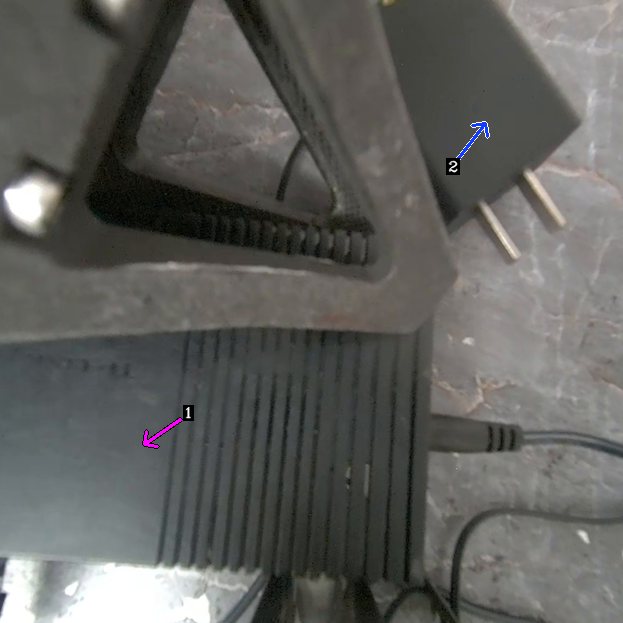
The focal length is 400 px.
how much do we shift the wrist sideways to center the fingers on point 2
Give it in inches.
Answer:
Right: 1.5 inches.
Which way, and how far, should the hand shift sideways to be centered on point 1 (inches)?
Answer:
Left: 1.3 inches.
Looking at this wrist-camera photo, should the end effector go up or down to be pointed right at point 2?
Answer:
Up.
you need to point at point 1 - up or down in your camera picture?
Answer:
Up.
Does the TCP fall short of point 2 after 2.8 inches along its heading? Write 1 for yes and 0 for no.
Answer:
0
